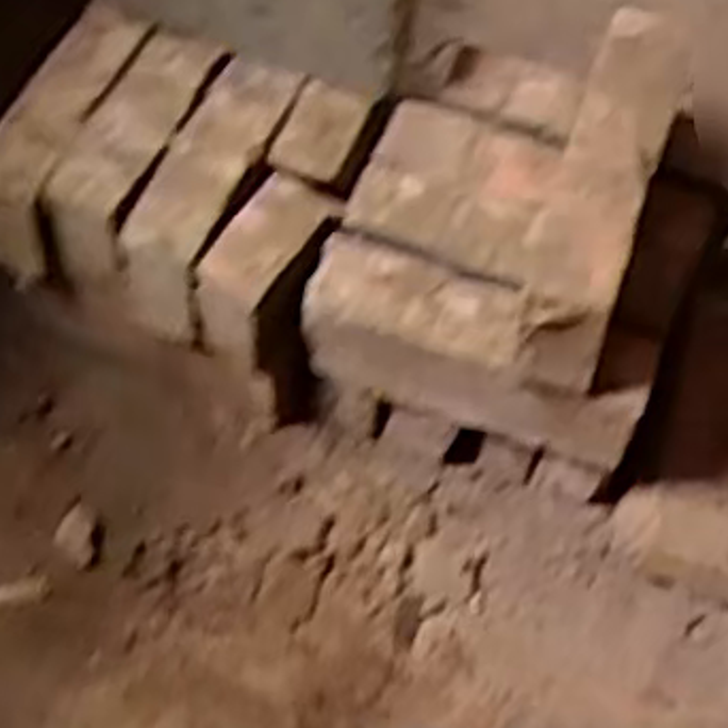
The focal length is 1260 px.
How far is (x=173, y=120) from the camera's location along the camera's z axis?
936 mm

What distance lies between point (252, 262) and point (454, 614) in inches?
13.76

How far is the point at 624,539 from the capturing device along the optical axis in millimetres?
1007

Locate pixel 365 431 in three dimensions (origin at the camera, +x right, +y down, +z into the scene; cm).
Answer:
(0.1, 5.7, 106.9)

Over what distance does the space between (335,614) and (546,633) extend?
6.91 inches

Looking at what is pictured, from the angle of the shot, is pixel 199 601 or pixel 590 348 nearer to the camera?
pixel 590 348

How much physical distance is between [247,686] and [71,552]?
0.17 metres

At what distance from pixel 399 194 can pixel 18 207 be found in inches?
10.87

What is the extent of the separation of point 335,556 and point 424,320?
0.802ft

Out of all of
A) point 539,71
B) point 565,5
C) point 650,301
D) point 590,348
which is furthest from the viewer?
point 565,5

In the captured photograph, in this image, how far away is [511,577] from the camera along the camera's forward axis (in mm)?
1029

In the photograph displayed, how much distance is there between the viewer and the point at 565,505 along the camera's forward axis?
1.03 meters

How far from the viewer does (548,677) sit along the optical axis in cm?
100.9

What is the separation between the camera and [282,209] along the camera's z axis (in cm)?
89.5

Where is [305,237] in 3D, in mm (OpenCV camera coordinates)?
(-41, -88, 873)

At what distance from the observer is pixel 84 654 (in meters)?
0.97

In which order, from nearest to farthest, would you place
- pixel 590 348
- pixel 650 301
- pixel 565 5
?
pixel 590 348 < pixel 650 301 < pixel 565 5

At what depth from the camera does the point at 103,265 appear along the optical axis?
0.92m

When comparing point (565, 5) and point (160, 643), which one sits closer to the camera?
point (160, 643)

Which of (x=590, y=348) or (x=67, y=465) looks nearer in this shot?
(x=590, y=348)

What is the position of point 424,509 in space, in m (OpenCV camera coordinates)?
(0.050, 0.120, 1.028)

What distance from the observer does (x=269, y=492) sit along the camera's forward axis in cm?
105.7

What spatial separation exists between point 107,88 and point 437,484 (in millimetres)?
407
